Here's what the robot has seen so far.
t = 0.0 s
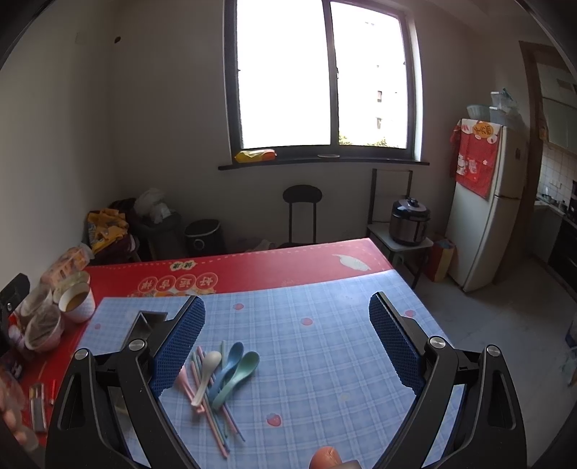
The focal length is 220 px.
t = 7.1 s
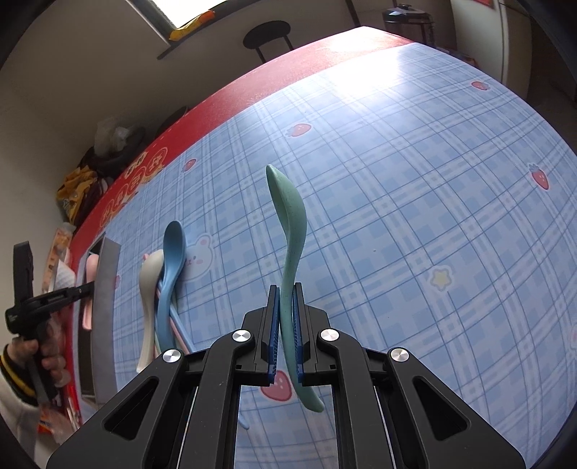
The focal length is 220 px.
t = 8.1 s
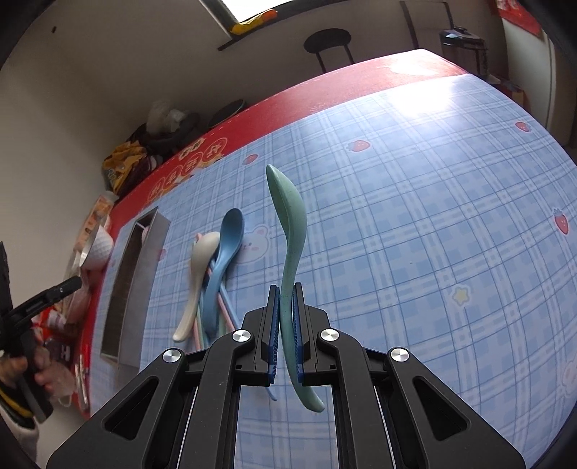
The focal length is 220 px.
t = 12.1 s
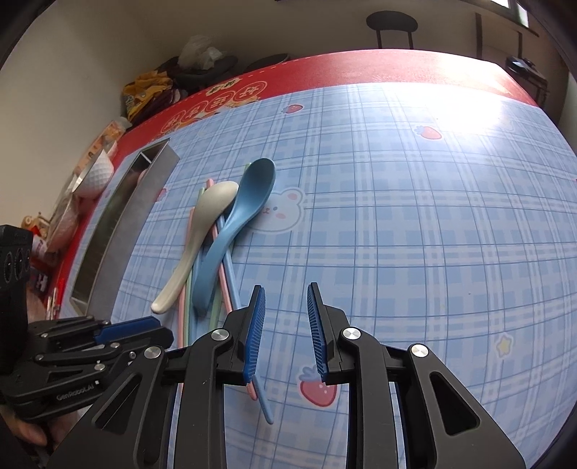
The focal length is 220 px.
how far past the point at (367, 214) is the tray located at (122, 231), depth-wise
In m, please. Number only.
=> 0.07
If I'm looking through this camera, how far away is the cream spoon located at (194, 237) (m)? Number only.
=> 0.19
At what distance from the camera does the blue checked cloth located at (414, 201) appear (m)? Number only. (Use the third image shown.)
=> 0.18
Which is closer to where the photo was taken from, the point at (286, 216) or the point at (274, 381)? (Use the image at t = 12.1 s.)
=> point at (274, 381)
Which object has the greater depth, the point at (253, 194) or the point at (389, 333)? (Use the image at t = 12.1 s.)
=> point at (253, 194)
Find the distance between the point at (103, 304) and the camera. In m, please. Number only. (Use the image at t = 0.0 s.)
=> 0.53
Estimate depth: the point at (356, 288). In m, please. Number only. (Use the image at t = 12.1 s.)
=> 0.14
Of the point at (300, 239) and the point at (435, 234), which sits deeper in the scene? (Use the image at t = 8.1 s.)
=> point at (435, 234)
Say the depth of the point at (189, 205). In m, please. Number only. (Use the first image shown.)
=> 1.36
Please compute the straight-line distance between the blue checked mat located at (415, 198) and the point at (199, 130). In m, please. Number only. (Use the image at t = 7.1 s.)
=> 0.37
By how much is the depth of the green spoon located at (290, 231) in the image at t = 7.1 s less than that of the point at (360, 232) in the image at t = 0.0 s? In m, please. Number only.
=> 1.53
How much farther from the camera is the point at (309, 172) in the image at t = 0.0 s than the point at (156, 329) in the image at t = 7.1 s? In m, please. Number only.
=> 1.20
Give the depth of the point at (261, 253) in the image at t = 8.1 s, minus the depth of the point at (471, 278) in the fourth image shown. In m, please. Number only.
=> 0.13
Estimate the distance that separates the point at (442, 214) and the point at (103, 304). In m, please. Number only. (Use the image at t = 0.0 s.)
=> 2.39
